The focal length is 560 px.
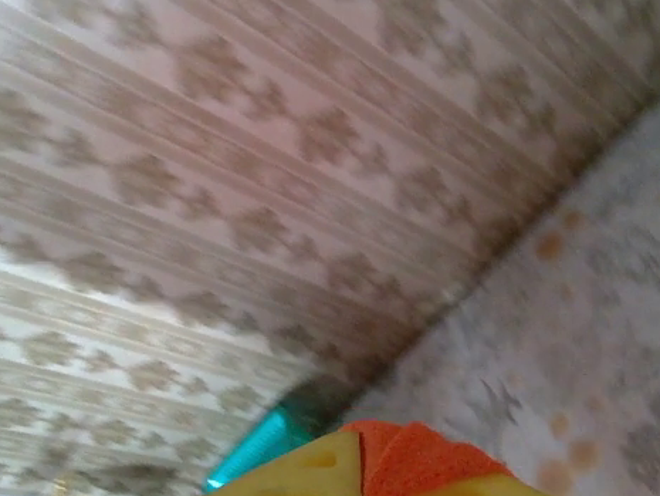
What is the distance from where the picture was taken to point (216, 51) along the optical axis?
1.688ft

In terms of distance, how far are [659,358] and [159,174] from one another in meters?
0.524

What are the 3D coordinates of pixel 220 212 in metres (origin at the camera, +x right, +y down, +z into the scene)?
(-0.121, -0.039, 0.625)

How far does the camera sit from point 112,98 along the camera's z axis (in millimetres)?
527

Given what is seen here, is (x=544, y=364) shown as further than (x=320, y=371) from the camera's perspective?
No

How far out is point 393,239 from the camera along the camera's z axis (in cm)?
68.7

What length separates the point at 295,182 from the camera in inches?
24.23

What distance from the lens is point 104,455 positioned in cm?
87.0

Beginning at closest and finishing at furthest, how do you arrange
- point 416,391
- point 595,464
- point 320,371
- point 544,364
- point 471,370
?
point 595,464 < point 544,364 < point 471,370 < point 416,391 < point 320,371

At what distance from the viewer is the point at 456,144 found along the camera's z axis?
61.6 centimetres

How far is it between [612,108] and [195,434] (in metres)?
0.743

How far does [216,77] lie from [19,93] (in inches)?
6.90

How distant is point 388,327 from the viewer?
2.577ft

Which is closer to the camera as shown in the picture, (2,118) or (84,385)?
(2,118)

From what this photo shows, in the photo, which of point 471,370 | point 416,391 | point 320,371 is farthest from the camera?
point 320,371

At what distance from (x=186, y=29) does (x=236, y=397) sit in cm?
53.4

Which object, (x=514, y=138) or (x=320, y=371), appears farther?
(x=320, y=371)

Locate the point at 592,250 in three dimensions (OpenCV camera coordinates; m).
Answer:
(0.294, 0.003, 0.605)

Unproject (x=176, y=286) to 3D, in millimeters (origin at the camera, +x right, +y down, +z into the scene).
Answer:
(-185, 47, 682)

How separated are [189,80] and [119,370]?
42.3 cm

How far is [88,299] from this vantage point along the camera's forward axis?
2.203 feet

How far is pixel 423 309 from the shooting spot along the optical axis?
30.42 inches

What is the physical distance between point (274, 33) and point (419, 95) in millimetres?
161
